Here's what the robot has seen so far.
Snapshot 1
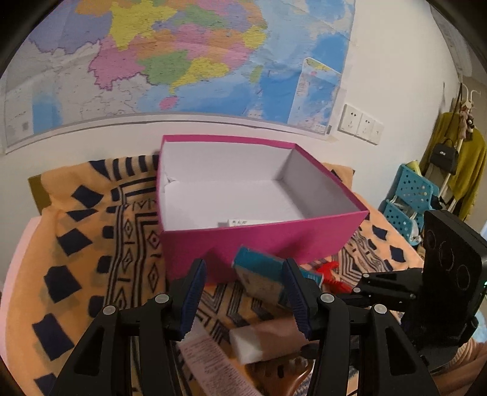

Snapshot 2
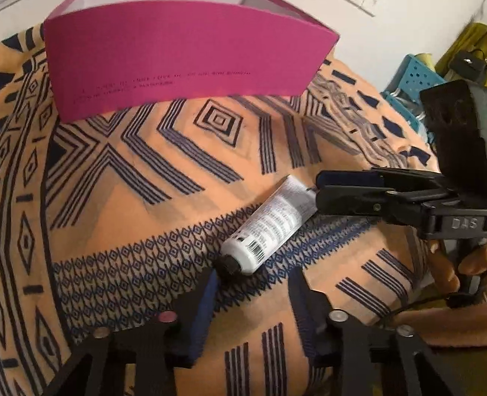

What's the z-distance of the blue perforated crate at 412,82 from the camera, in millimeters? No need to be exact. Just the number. 653
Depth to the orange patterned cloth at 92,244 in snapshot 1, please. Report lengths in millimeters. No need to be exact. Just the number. 220
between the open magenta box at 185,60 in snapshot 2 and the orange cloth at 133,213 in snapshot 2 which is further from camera open magenta box
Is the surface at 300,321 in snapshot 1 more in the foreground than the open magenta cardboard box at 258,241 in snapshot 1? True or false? True
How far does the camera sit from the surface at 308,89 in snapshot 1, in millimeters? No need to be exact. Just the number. 359
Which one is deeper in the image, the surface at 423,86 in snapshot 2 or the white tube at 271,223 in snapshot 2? surface at 423,86 in snapshot 2
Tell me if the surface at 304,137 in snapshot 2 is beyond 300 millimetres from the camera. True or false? False
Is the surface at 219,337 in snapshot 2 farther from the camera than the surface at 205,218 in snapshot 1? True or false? False
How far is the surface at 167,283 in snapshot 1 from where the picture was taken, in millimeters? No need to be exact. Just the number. 211
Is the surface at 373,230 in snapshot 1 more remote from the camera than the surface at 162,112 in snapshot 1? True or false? True
